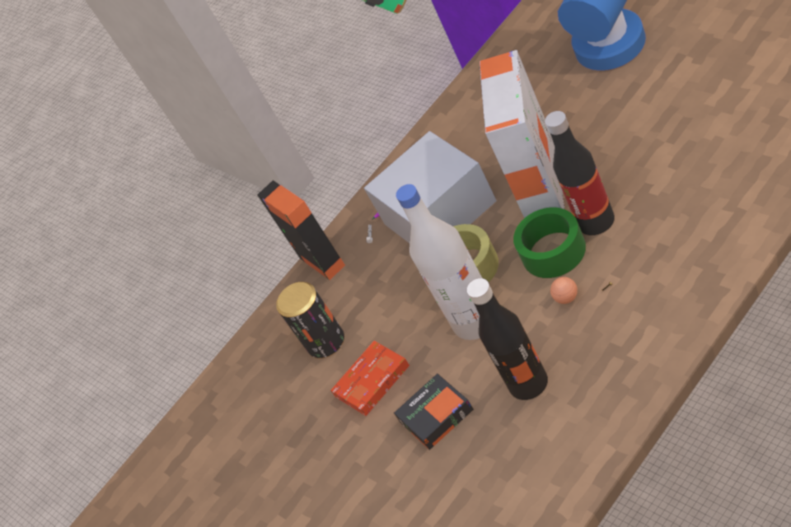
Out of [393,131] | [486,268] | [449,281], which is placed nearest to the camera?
[449,281]

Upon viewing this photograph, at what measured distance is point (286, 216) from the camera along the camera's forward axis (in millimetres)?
2085

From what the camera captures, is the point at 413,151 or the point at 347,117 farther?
the point at 347,117

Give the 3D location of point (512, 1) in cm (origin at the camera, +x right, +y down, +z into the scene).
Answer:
(29.2, -65.7, 332.9)

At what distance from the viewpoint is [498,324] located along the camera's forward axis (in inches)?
70.34

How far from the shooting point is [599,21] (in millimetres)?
2181

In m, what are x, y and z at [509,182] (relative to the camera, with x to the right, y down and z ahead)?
(0.174, -0.124, 2.025)

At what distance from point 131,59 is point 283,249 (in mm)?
660

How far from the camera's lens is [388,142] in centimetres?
364.9

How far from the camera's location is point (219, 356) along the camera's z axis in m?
2.179

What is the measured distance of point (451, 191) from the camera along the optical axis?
2.093 m

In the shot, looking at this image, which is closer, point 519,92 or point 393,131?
point 519,92

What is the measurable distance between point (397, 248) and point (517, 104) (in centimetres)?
35.5

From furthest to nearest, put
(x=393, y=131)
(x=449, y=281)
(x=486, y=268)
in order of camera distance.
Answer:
(x=393, y=131), (x=486, y=268), (x=449, y=281)

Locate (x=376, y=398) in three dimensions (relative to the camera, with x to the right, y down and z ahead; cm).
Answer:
(-2.9, 20.2, 199.0)

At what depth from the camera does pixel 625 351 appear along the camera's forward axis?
6.204 feet

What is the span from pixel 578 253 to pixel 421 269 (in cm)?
26.8

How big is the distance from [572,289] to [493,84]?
332mm

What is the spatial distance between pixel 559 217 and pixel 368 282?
33.5cm

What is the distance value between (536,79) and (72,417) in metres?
1.719

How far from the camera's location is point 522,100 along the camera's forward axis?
6.439ft

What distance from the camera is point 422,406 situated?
192.7 centimetres
